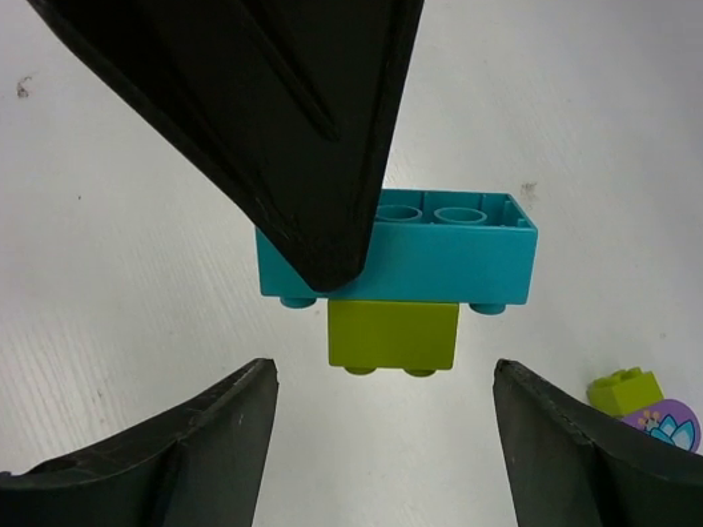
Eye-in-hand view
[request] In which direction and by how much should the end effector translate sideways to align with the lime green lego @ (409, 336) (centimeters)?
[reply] right by 0.7 centimetres
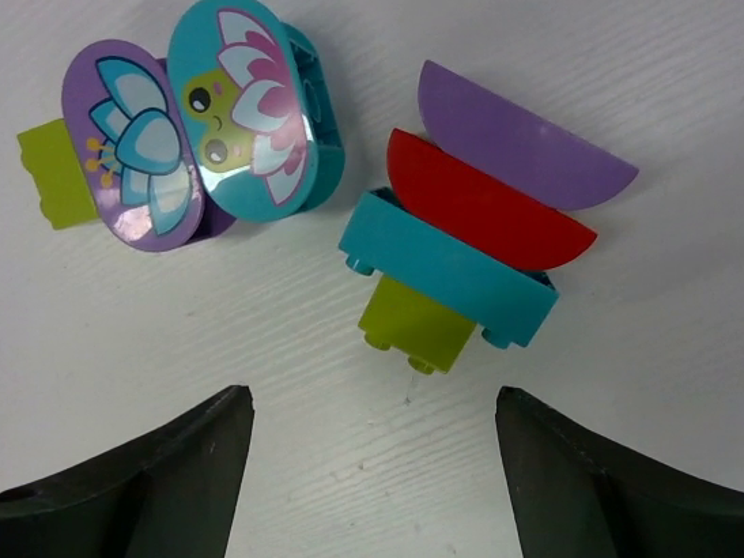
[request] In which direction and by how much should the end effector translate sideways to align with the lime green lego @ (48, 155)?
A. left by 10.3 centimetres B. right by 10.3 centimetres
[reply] A
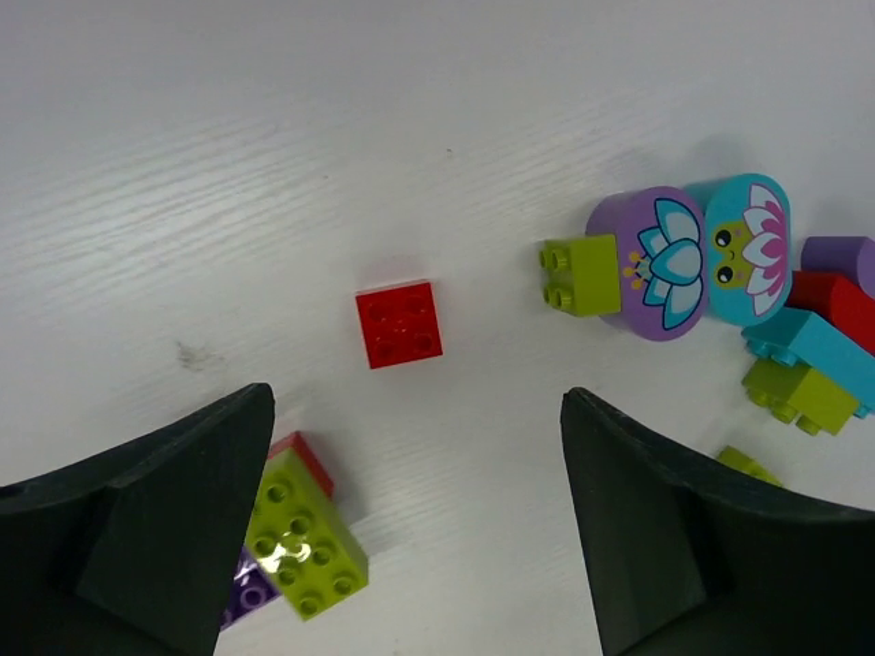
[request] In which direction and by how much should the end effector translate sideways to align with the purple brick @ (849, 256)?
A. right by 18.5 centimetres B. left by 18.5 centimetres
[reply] A
